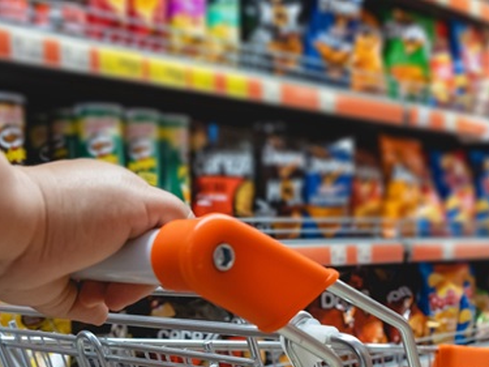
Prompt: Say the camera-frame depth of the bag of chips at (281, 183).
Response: 2.70 meters

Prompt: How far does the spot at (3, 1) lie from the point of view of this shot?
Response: 2.15 meters

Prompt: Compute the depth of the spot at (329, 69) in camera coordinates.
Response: 2.89 meters

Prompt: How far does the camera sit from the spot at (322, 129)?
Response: 3.16 meters

